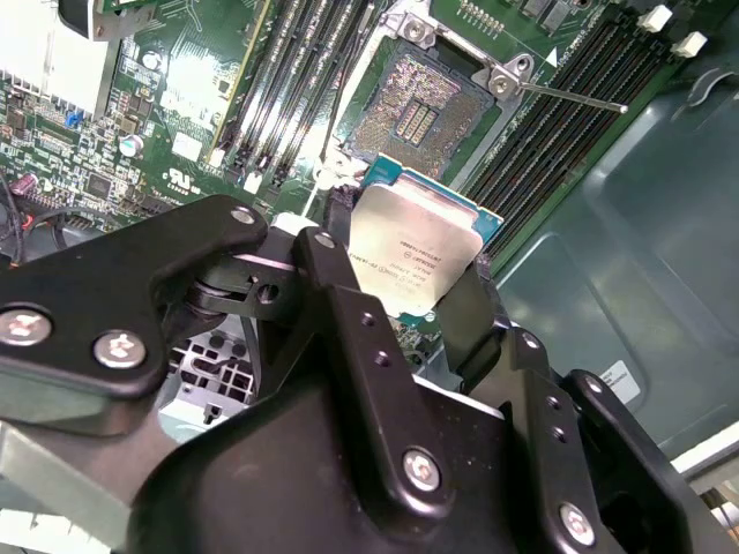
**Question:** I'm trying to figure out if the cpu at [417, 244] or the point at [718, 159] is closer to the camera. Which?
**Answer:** The cpu at [417, 244].

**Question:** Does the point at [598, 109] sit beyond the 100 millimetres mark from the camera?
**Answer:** Yes.

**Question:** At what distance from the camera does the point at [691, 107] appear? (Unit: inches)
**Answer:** 7.7 inches.

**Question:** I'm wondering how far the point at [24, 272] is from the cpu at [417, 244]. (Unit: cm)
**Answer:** 10.4 centimetres.

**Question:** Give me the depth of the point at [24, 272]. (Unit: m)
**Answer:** 0.065 metres.

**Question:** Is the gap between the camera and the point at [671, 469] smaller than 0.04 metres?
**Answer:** No.

